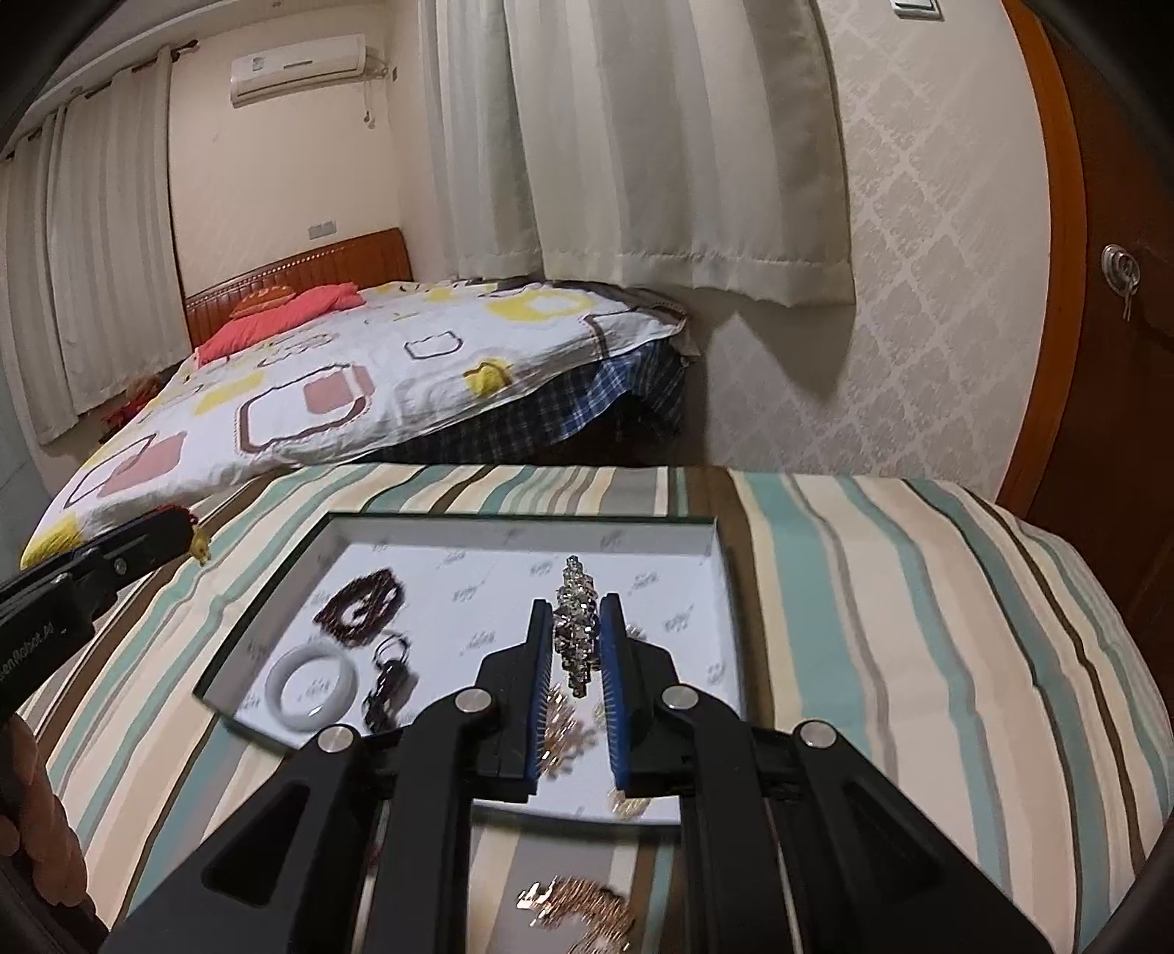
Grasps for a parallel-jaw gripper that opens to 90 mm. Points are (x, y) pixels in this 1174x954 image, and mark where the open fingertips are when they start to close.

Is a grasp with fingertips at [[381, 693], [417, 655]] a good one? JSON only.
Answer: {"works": false, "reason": "finger_hits_object"}

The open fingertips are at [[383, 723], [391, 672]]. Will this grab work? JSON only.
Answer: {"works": false, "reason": "too_narrow"}

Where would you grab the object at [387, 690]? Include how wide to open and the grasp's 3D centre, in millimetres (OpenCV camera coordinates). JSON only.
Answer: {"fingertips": [[362, 692], [414, 702]], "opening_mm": 38, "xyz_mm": [-113, 118, 240]}

